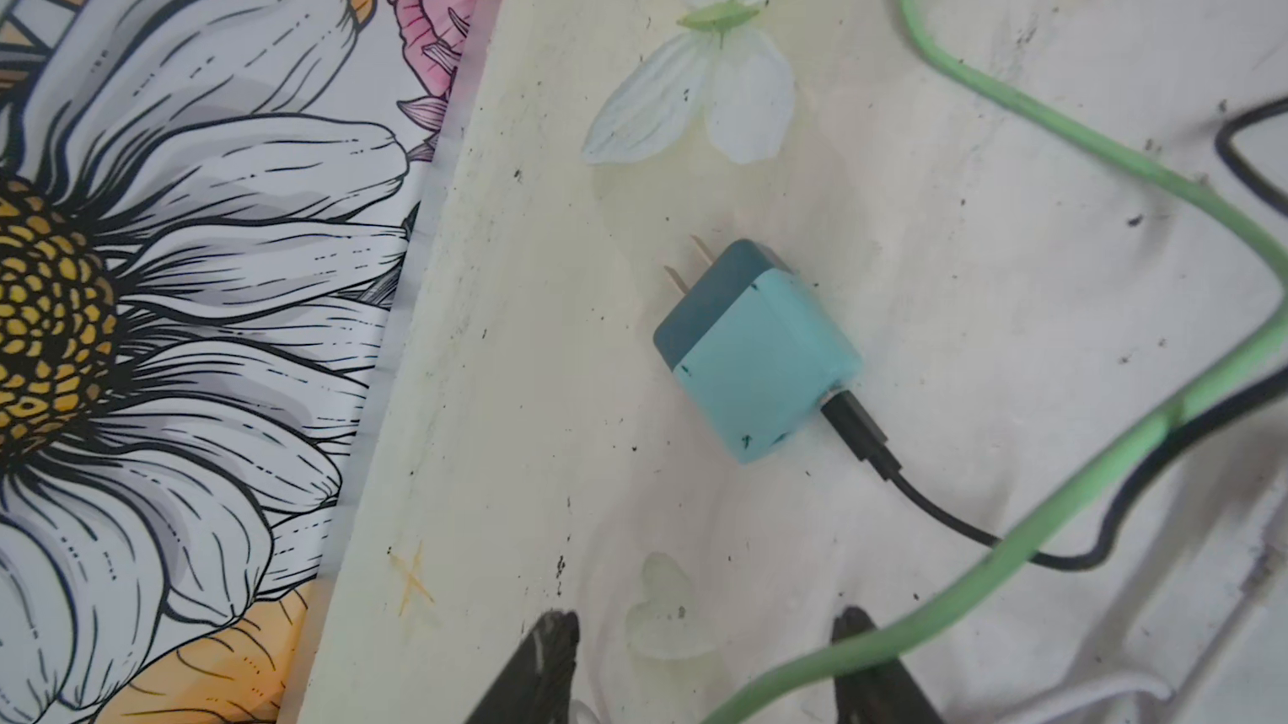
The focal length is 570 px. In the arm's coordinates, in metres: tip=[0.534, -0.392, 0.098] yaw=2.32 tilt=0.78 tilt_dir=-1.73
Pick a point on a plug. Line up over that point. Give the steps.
Plug: pixel (754, 350)
Spot straight below the gripper: (844, 544)
Error right in the image ≈ -0.013 m
Error up in the image ≈ 0.050 m
Image right, in the arm's axes = (cos(yaw), sin(yaw)) = (cos(2.32), sin(2.32)) = (-0.681, 0.732)
Image up, in the arm's axes = (-sin(yaw), cos(yaw)) = (-0.732, -0.681)
Move = error right × image right + error up × image up = -0.013 × (-0.681, 0.732) + 0.050 × (-0.732, -0.681) = (-0.028, -0.044) m
Target = tip + move = (0.534, -0.392) + (-0.028, -0.044) = (0.506, -0.436) m
Length of the move = √((-0.028)² + (-0.044)²) = 0.052 m
Already lined up (within 0.02 m)? 0.052 ≥ 0.02, so no
